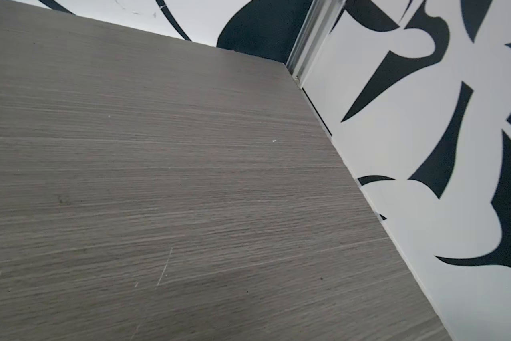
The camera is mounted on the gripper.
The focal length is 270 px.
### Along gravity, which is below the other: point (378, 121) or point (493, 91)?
point (378, 121)

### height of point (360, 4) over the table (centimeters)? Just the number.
12.1

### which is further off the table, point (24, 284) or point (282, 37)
point (282, 37)

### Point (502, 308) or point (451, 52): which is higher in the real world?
point (451, 52)

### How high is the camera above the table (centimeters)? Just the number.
17.8

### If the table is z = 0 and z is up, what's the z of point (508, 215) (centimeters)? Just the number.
7.5

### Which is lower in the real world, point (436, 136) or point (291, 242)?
point (291, 242)

